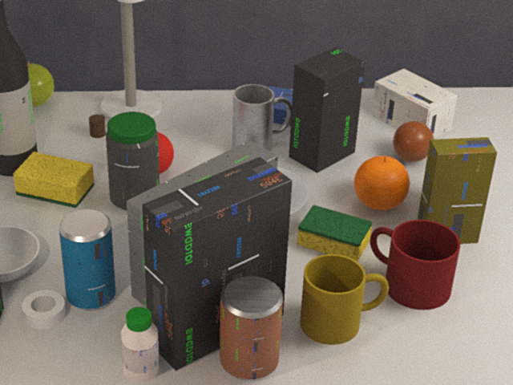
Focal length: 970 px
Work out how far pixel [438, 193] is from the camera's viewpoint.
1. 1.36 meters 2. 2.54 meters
1
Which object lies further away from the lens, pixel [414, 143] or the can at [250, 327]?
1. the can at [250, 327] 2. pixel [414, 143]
2
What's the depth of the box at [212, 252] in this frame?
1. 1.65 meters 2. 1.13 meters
2
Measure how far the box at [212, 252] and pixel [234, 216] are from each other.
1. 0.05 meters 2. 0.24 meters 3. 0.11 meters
1
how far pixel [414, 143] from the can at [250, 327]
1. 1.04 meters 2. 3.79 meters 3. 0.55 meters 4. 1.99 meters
3
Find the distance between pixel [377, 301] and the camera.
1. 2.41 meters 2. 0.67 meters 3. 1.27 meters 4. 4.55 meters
3
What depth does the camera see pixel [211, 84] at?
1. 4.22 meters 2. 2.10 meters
2
